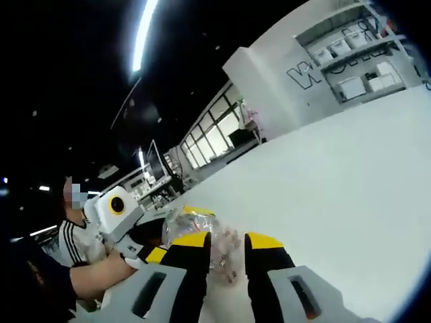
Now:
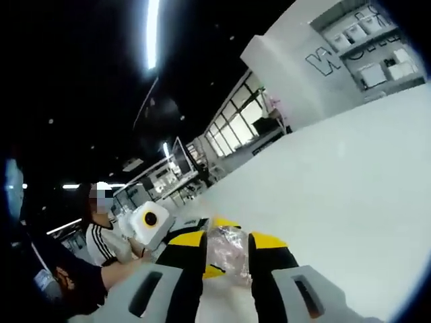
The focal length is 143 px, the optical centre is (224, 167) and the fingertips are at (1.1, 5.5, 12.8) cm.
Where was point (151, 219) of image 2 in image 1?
[118, 205]
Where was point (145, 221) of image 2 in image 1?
[111, 206]
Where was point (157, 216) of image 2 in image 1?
[125, 202]
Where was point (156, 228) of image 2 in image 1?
[122, 216]
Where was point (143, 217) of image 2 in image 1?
[109, 202]
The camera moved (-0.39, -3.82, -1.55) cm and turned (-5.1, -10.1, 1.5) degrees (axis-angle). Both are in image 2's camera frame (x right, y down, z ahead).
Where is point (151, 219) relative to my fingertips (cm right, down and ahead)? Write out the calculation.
Same point in image 1: (118, 205)
Lens distortion: large, but it mostly cancels out here
Without the rotation = (118, 205) rotated by (5.1, 10.1, -1.5) degrees = (155, 191)
Parallax in y = 191 − 219 = -28 px
Pixels from centre = 191 − 167 = 24 px
Depth = (focal length × move down − pixels from centre × move ahead) ÷ parallax = (143 × (-3.82) − 24 × (-1.55)) ÷ (-28) = (-546.26 − (-37.2)) ÷ (-28) = -509.06 ÷ (-28) = 18.2 cm
Right of the camera ≈ -10.7 cm
Down from the camera ≈ 7.7 cm
From the fingertips = (right, down, depth) − fingertips = (-10.7, 7.7, 18.2) − (1.1, 5.5, 12.8) = (-11.8, 2.2, 5.4) cm
Is that point where the fingertips would close? no
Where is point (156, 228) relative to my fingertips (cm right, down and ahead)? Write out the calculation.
Same point in image 1: (122, 216)
Lens distortion: large, but it mostly cancels out here
Without the rotation = (122, 216) rotated by (5.1, 10.1, -1.5) degrees = (159, 200)
Parallax in y = 200 − 228 = -28 px
Pixels from centre = 200 − 167 = 33 px
Depth = (focal length × move down − pixels from centre × move ahead) ÷ parallax = (143 × (-3.82) − 33 × (-1.55)) ÷ (-28) = (-546.26 − (-51.15)) ÷ (-28) = -495.11 ÷ (-28) = 17.7 cm
Right of the camera ≈ -9.8 cm
Down from the camera ≈ 8.8 cm
From the fingertips = (right, down, depth) − fingertips = (-9.8, 8.8, 17.7) − (1.1, 5.5, 12.8) = (-10.9, 3.3, 4.9) cm
Is that point where the fingertips would close? no
